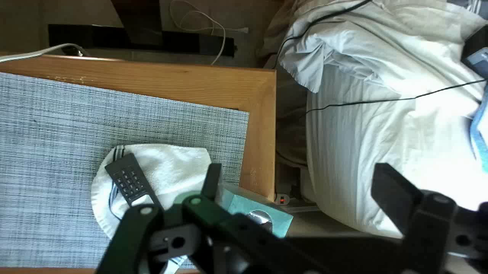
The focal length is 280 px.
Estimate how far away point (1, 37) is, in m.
1.07
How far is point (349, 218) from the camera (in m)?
0.79
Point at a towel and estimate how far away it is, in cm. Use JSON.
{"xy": [173, 164], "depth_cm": 51.4}
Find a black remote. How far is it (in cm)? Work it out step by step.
Position in the image: (124, 170)
Edge pixels: (121, 193), (146, 179)
Size in pixels = √((146 − 121)² + (193 − 179)²) = 29 px
True size ≈ 4.8 cm
Distance from the camera = focal length × true size ÷ size in pixels = 280 × 4.8 ÷ 29 = 46.3 cm
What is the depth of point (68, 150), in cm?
49.7
